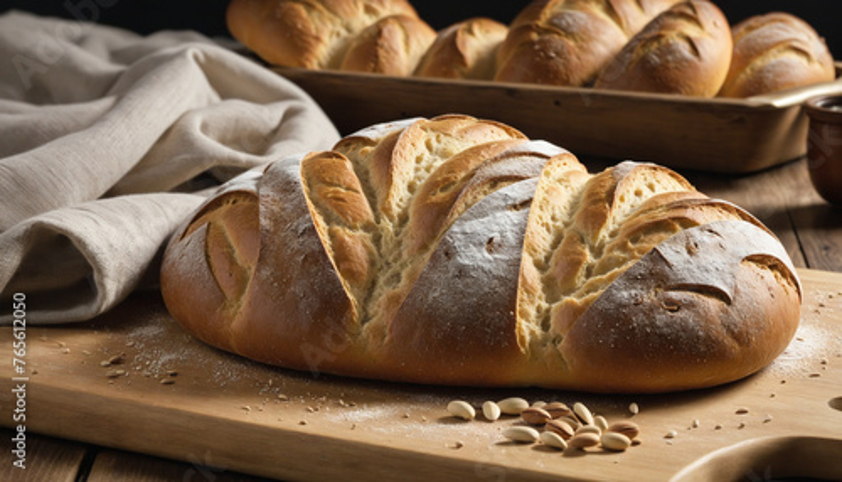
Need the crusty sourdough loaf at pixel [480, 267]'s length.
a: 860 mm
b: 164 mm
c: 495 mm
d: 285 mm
d: 285 mm
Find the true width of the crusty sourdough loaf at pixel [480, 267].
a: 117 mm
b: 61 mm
a: 117 mm
